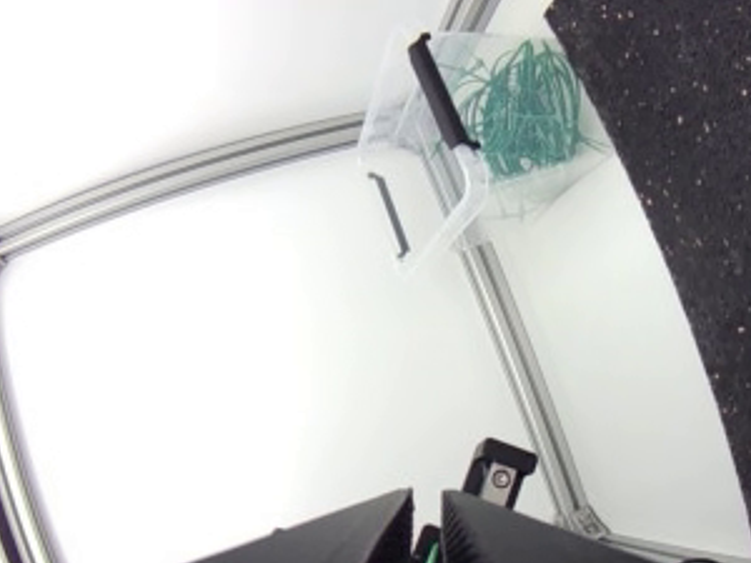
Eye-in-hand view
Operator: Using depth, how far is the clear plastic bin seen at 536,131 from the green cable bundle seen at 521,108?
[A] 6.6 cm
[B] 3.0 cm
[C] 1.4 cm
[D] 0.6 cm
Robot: [B]
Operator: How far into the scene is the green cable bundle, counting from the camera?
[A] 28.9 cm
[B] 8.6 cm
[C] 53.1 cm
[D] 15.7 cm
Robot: [C]
